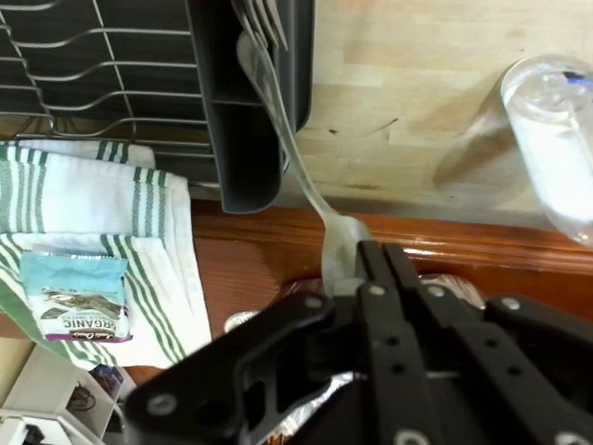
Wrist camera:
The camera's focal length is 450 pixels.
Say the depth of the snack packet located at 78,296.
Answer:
426mm
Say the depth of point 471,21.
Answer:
408mm
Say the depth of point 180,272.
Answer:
442mm
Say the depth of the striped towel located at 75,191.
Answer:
417mm
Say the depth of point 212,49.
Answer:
301mm
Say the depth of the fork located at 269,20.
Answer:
269mm
